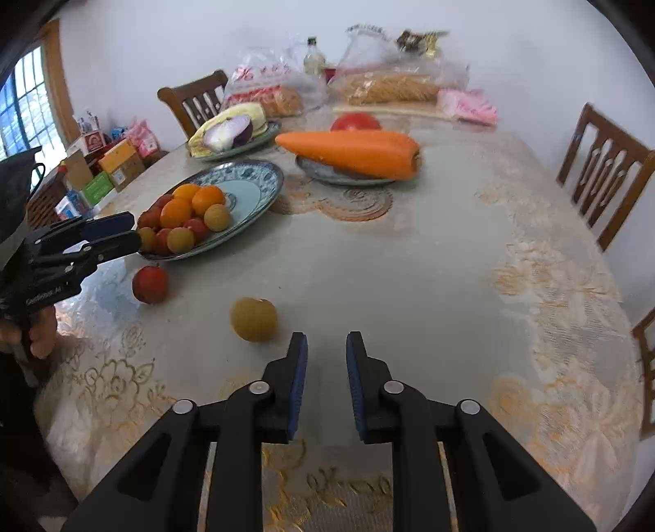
estimated 3D distance, the table at (x=409, y=266) to the yellow fruit at (x=253, y=319) ... 11.0 centimeters.
the yellow fruit at (x=253, y=319) grasp width ... 2.8 centimeters.
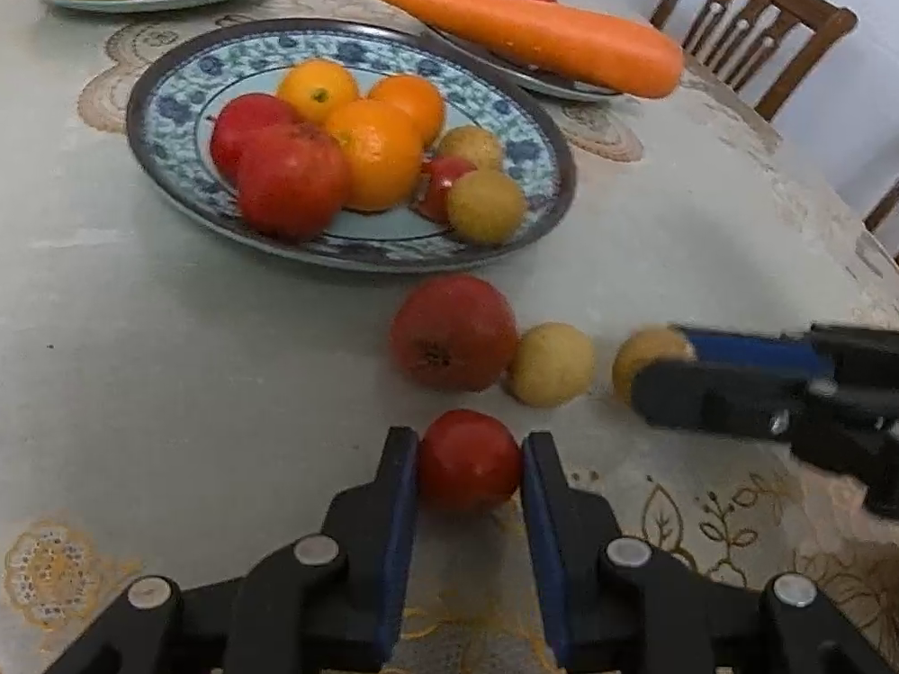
estimated 3D distance, the larger red fruit at (x=455, y=330) to the small red fruit at (x=471, y=459) ... 3.3 centimeters.
the larger red fruit at (x=455, y=330) grasp width ... 3.3 centimeters.
